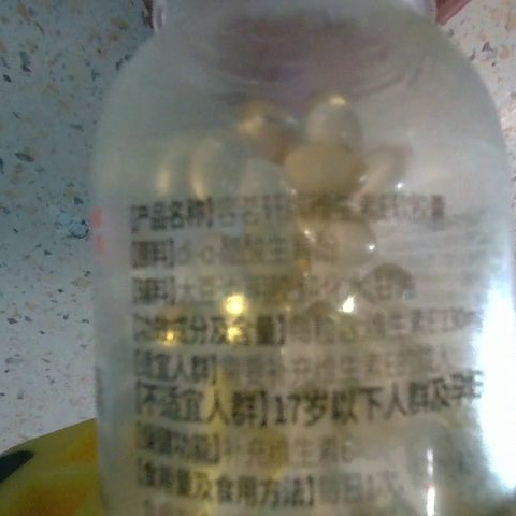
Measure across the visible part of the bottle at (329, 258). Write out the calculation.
Physical size ~ 5.8 cm
Opposite edges: (98, 261), (513, 256)
Apparent size = sqrt((513 - 98)**2 + (261 - 256)**2) = 415 px
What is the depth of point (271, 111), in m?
0.055
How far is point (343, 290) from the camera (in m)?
0.051
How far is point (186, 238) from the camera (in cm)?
5.2
